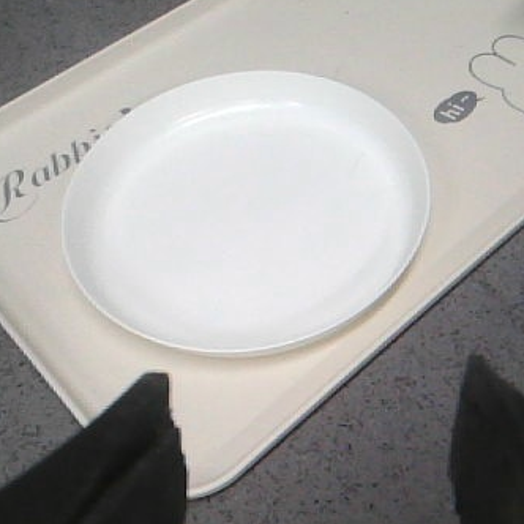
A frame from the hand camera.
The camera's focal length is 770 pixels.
1. Tell me the width of the white plate in the real world. Report lengths in cm. Leave out the unit.
18.2
2. Give the depth of the white plate relative to the camera. Report lengths in cm. Leave out the unit.
40.2
